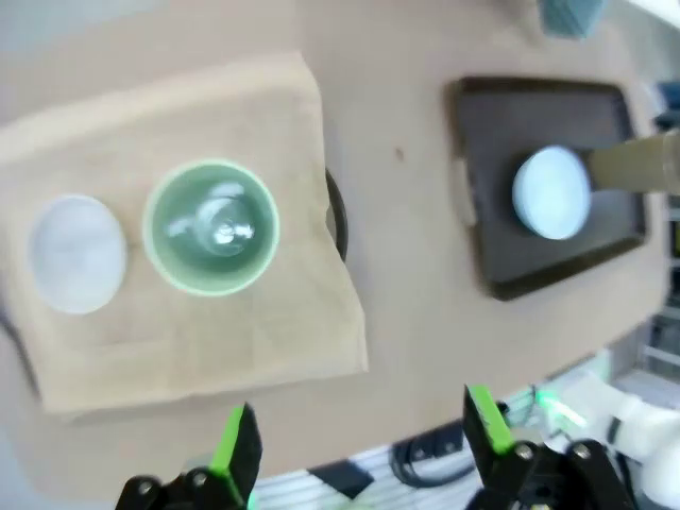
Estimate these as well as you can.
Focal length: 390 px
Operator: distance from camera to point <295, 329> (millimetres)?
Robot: 417 millimetres
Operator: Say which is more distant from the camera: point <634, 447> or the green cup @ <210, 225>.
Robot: point <634, 447>
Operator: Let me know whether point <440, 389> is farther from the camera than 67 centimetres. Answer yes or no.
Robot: no
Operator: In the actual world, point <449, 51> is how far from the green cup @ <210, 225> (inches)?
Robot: 14.8 inches
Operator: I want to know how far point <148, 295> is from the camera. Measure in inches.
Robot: 14.7 inches
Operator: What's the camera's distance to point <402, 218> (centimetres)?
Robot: 46.5 centimetres
